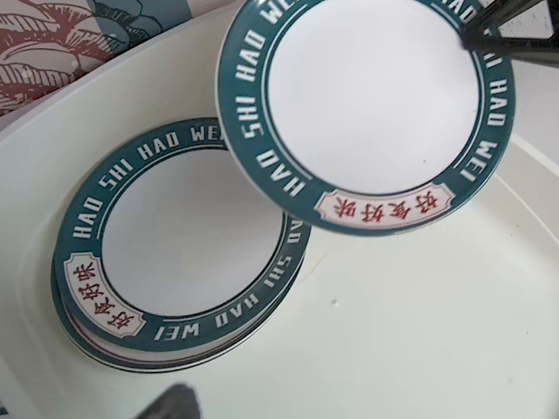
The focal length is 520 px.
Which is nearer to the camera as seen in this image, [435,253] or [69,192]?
[435,253]

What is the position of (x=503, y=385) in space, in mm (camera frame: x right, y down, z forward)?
(168, 127, 389)

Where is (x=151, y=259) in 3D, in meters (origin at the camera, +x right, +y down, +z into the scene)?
(-0.090, 0.032, 0.463)

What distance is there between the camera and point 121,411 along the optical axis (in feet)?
1.40

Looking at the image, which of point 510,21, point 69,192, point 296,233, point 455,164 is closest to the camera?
point 455,164

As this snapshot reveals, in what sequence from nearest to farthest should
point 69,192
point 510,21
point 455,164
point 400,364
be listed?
1. point 455,164
2. point 510,21
3. point 400,364
4. point 69,192

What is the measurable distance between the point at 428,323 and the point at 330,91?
20.0cm

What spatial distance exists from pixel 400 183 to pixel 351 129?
44 millimetres

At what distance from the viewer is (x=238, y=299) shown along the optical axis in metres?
0.43

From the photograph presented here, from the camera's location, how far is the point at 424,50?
324mm

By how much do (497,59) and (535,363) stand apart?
228 millimetres

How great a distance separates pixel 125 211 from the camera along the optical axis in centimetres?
48.0

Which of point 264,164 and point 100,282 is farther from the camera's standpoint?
point 100,282

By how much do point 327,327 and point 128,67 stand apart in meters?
0.25

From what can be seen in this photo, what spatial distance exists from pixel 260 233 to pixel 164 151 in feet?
0.35

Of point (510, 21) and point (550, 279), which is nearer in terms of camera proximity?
point (510, 21)

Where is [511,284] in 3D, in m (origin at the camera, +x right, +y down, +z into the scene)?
(0.193, 0.062, 0.421)

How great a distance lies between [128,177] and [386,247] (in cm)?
21.8

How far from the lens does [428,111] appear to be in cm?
31.5

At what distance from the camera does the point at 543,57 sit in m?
0.28

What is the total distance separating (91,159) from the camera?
1.607 feet

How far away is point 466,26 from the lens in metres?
0.32

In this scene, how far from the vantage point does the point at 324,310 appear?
1.434 feet
